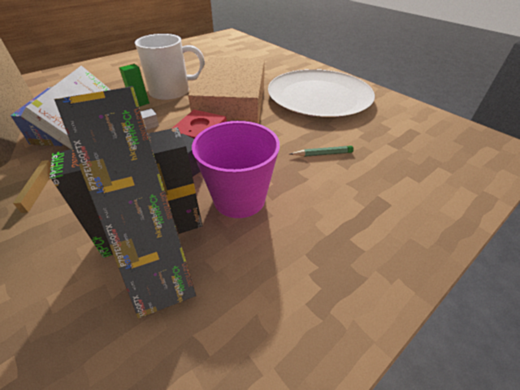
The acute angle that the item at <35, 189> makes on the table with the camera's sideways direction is 84 deg.
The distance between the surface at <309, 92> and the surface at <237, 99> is 7 inches.
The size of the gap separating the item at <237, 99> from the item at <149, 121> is 2 inches.
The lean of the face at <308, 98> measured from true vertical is 90 deg.
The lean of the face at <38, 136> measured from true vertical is 0 deg.
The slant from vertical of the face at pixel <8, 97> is 0 deg.
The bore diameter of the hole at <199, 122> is 1 inch.
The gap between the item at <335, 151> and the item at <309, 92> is 3 inches.
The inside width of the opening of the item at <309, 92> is 7 inches.
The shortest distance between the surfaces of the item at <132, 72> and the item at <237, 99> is 4 inches.
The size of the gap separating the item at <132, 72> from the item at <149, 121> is 2 inches.
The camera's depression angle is 44 deg.
